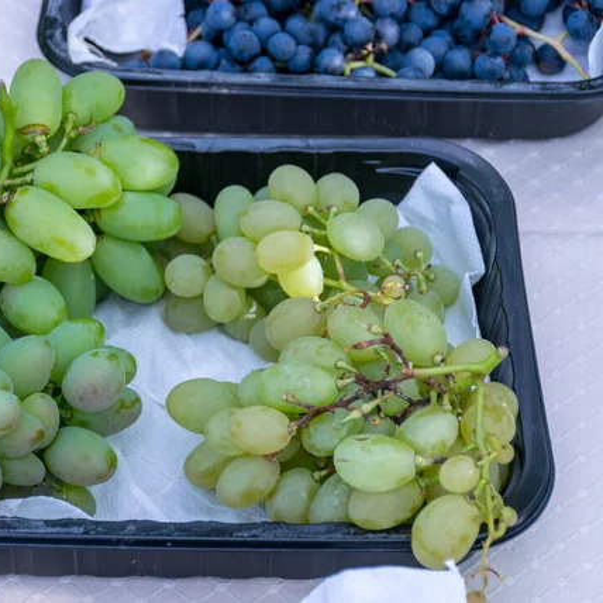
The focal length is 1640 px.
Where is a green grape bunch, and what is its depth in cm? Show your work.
Location: (340, 368)
Edges: (188, 195), (483, 592)
Span in the image = sqrt((483 - 188)**2 + (592 - 195)**2) = 495 px
Physical span ~ 16.0 cm
Distance from the camera = focal length * physical span / span in the image = 1640 * 16.0 / 495 = 53.0 cm
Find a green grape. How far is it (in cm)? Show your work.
Location: (50, 226)
Edges: (11, 200), (92, 252)
Span in the image = sqrt((92 - 11)**2 + (252 - 200)**2) = 96 px
Physical span ~ 3.3 cm
Distance from the camera = focal length * physical span / span in the image = 1640 * 3.3 / 96 = 56.4 cm
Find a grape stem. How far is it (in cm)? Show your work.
Location: (7, 135)
Edges: (0, 192), (3, 82)
Span in the image = sqrt((3 - 0)**2 + (192 - 82)**2) = 110 px
Physical span ~ 3.8 cm
Distance from the camera = focal length * physical span / span in the image = 1640 * 3.8 / 110 = 56.7 cm
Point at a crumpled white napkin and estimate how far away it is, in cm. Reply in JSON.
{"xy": [154, 379], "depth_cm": 60.1}
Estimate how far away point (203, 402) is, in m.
0.55
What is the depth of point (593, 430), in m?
0.57
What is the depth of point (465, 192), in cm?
61.7
